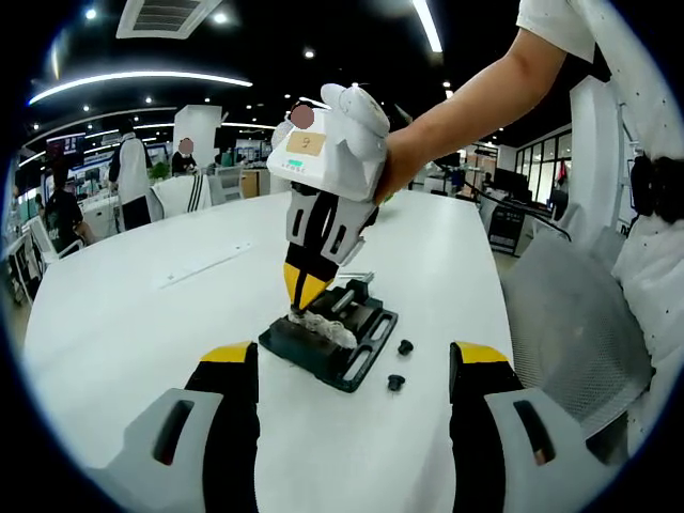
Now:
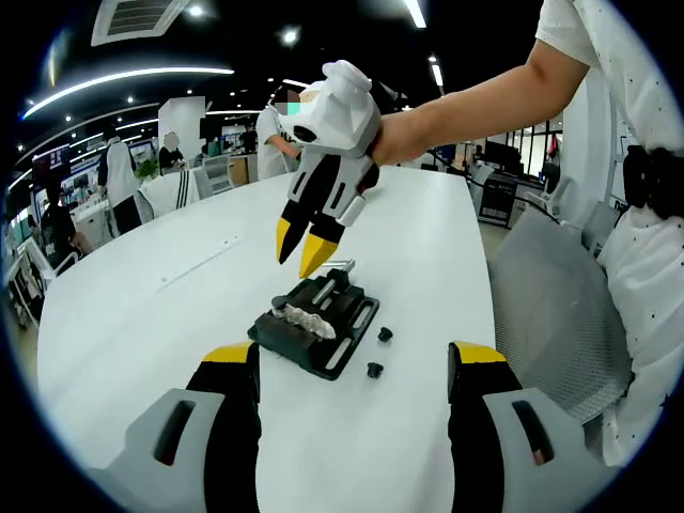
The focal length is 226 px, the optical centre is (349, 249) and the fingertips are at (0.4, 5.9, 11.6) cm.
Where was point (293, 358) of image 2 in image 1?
[308, 368]
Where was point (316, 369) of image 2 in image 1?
[333, 380]
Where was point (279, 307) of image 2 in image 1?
[298, 312]
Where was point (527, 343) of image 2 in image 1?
[544, 356]
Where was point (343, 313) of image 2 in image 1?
[362, 324]
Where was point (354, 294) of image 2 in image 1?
[373, 306]
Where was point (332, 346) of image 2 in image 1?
[351, 357]
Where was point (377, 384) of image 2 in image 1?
[398, 396]
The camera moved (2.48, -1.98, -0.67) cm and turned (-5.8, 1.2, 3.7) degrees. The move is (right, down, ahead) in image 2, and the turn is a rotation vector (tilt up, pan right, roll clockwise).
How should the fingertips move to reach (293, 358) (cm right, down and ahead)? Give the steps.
In image 1: (308, 368)
Lens distortion: too large to triangulate
Depth: about 23.6 cm
Right of the camera: about -6.6 cm
Down from the camera: about 12.8 cm
Offset = (right, down, depth) - fingertips = (-6.6, 12.8, 23.6) - (0.4, 5.9, 11.6) = (-7.0, 6.9, 12.0) cm
Between the fingers? no
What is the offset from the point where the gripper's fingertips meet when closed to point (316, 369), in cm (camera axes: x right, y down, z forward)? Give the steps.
In image 1: (333, 380)
Lens distortion: too large to triangulate
Depth: about 22.9 cm
Right of the camera: about -3.7 cm
Down from the camera: about 13.7 cm
Offset = (right, down, depth) - fingertips = (-3.7, 13.7, 22.9) - (0.4, 5.9, 11.6) = (-4.1, 7.8, 11.3) cm
Between the fingers? no
